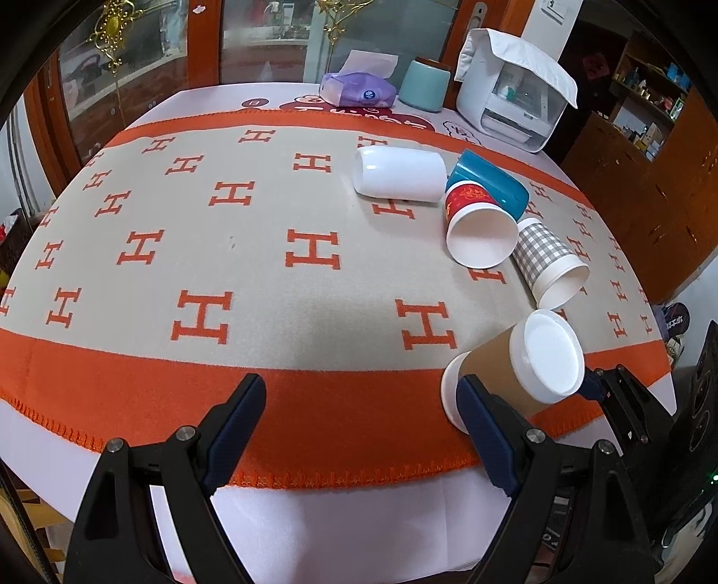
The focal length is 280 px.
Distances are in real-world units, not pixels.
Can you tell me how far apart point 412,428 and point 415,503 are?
0.175 feet

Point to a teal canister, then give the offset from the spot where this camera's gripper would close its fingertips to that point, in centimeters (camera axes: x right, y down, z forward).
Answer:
(423, 85), offset (15.2, -54.2, 34.7)

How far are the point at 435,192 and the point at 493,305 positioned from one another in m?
0.132

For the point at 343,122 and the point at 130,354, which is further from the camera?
the point at 343,122

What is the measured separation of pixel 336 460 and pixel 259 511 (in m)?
0.060

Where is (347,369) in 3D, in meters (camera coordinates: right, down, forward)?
(-0.007, 0.044, 0.184)

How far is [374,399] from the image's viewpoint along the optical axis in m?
0.177

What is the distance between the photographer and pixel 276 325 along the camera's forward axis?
0.628 ft

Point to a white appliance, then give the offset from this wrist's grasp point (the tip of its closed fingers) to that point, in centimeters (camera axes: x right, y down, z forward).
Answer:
(512,100), offset (36.7, -51.8, 31.3)

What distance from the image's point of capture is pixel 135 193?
23.5cm

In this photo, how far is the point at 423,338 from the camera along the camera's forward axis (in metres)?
0.208

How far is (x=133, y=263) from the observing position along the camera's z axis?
19.0 cm

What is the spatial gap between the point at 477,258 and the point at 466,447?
0.177 m

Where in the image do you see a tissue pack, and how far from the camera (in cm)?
(359,87), 42.1 cm

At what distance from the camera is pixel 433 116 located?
52.3 cm

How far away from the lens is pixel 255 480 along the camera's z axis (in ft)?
0.438

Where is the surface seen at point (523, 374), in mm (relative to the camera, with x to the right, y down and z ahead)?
(85, 36, 119)

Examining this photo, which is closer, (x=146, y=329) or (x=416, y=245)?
(x=146, y=329)

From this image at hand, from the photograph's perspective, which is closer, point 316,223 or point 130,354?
point 130,354

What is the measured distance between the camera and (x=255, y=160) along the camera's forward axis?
29.4cm
